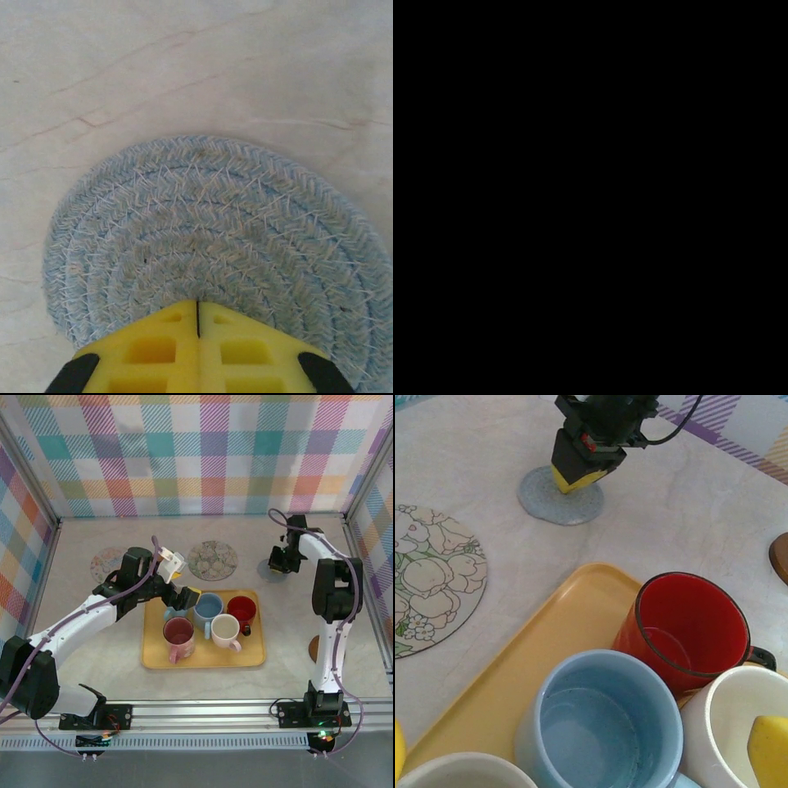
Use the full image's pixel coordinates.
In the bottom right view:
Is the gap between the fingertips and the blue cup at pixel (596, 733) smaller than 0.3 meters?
Yes.
